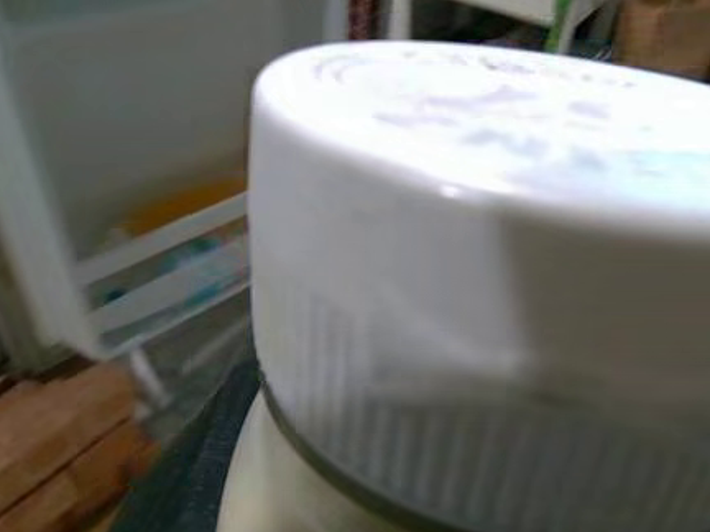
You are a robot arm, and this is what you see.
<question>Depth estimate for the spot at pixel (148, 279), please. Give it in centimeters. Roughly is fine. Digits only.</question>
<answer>69</answer>
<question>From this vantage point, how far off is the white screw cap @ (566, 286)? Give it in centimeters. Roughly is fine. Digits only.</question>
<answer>5</answer>
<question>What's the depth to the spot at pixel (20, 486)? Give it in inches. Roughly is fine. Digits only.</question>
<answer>29</answer>
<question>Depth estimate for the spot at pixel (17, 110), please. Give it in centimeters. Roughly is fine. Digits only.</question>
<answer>52</answer>
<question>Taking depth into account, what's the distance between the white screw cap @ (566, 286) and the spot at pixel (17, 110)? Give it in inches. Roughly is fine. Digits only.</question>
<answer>22</answer>
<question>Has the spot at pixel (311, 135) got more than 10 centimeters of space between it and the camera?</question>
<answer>no</answer>
